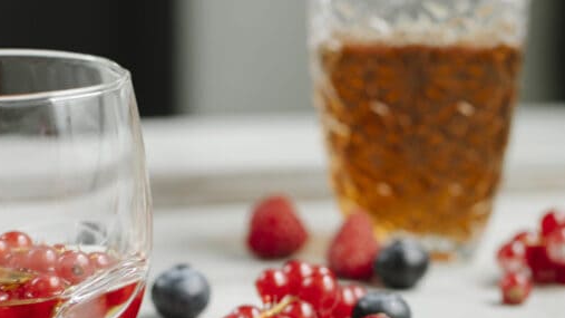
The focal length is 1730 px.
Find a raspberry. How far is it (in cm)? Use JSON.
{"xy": [353, 248], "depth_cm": 52.2}
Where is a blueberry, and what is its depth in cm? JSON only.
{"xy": [181, 294], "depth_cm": 47.8}
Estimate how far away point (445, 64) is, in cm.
54.1
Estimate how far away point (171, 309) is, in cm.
47.9
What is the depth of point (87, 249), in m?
0.423
